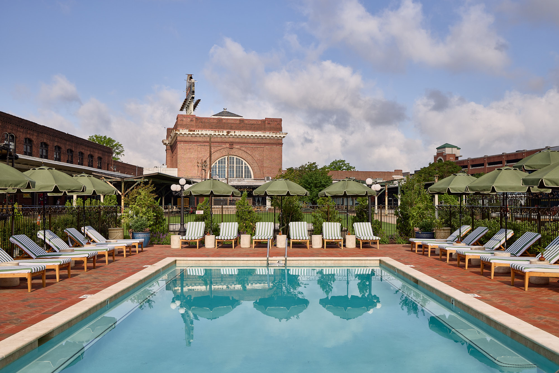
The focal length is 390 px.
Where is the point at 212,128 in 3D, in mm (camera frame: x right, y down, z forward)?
(-9914, -8527, 58250)

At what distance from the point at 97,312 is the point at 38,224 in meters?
7.14

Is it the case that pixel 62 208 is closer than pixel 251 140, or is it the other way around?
pixel 62 208

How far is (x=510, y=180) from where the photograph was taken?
9969 mm

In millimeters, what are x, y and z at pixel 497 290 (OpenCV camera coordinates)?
(4038, 1922, 7289)

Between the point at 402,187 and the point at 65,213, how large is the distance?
12.5m

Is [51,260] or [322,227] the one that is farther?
[322,227]

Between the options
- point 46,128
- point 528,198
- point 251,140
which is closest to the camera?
point 528,198

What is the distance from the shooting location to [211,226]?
15555mm

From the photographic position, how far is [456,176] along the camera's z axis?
13.1 metres

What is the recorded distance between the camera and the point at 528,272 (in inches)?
278

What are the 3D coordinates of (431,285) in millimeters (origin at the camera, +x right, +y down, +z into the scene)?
(2944, 1921, 7637)

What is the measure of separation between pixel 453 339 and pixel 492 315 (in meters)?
0.66

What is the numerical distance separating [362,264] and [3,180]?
886 cm

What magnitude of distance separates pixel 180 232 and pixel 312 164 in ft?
141

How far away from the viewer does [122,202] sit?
17.0 metres

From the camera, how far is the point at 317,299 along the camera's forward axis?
7797mm

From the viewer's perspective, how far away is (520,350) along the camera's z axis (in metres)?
4.70

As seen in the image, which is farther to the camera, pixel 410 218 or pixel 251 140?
pixel 251 140

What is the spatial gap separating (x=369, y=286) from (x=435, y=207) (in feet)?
24.1

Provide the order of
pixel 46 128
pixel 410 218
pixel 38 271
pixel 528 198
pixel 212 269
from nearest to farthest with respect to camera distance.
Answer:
pixel 38 271
pixel 212 269
pixel 528 198
pixel 410 218
pixel 46 128

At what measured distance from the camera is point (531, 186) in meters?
10.3

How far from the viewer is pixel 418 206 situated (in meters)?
14.6
